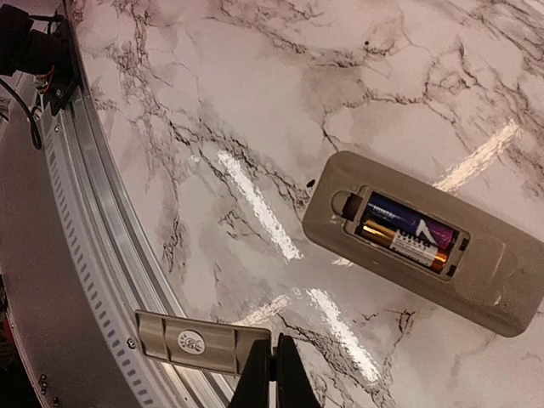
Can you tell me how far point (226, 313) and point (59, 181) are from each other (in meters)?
0.268

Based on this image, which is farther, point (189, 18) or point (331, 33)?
point (189, 18)

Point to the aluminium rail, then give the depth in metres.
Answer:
(93, 255), 0.252 metres

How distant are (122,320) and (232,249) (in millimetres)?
143

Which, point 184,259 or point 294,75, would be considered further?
point 184,259

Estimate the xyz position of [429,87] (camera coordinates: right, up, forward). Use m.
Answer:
(0.089, 0.062, 0.134)

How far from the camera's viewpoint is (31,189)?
346 millimetres

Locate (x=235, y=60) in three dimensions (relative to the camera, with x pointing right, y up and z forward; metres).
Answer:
(-0.021, 0.099, 0.189)

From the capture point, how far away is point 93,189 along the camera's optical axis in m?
0.256

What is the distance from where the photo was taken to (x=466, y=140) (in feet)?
0.410

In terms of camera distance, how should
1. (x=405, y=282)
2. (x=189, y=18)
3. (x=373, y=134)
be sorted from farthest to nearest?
(x=189, y=18), (x=373, y=134), (x=405, y=282)

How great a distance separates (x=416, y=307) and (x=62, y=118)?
0.409m

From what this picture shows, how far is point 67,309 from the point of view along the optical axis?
0.283 metres

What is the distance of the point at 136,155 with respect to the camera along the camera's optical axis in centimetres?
22.8

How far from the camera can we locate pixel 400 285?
124 millimetres

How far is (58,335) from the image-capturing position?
11.83 inches

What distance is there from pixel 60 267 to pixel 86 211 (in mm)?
99

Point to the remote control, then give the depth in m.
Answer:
(476, 272), 0.103 m

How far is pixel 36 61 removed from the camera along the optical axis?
27.4 cm
